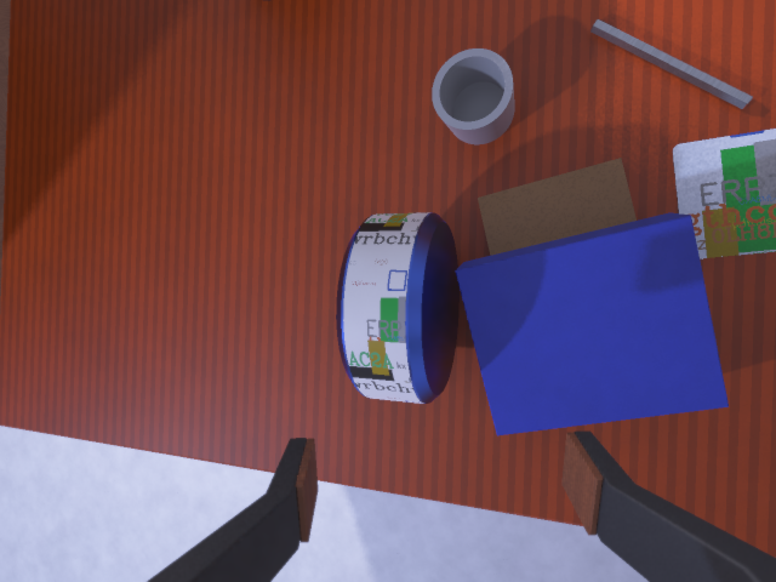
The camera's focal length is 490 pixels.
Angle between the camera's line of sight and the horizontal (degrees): 71°
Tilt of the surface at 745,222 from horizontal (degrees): 0°
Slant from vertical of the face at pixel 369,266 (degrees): 67°
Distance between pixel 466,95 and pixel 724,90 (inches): 4.6 inches
